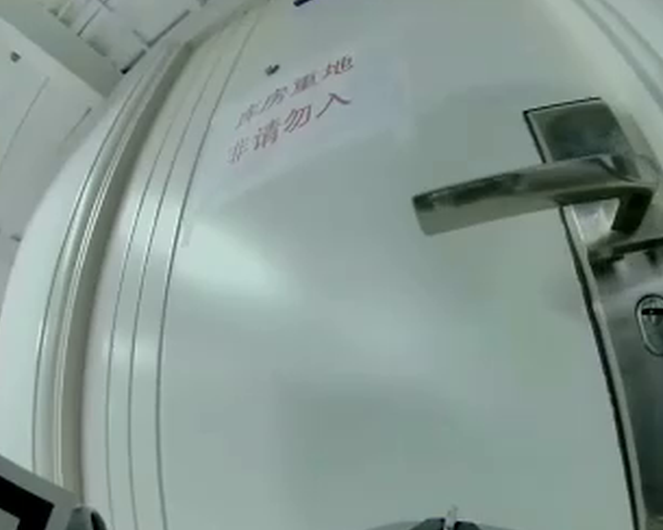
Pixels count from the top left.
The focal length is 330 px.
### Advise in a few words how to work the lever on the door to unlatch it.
Press down, then push or pull.

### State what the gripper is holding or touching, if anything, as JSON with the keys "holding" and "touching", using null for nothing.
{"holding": null, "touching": null}

### What is the distance between the camera and the handle at (520, 200)? Use a full sentence.
Looking through the camera, the handle at (520, 200) is about 15.1 cm away.

### What's the depth of pixel (461, 226) in this frame? Tell me briefly.
The z-distance from the camera to pixel (461, 226) is 16.7 cm.

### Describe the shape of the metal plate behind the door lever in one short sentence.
The plate is a long, upright rectangle.

### Of pixel (379, 322) and pixel (485, 376), is the latter farther from the camera? Answer yes or no.
no

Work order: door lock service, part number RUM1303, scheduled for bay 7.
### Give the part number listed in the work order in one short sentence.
The part number is RUM1303.

